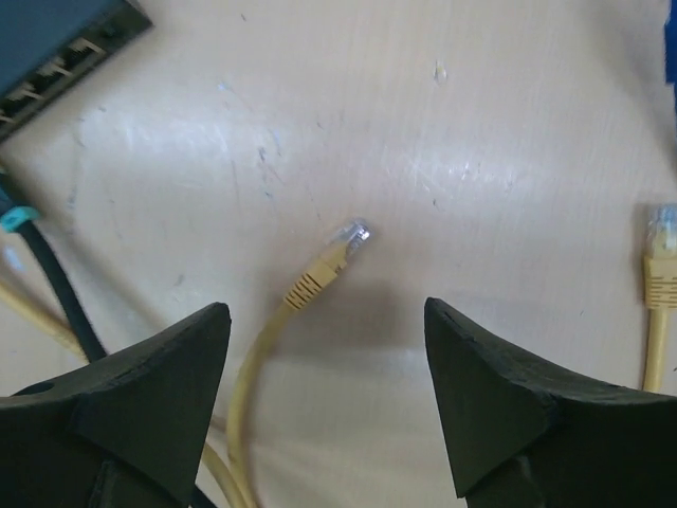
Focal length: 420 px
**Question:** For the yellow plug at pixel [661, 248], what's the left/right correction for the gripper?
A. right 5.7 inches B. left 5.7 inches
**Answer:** A

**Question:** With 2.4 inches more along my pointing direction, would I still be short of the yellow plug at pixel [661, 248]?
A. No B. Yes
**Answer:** A

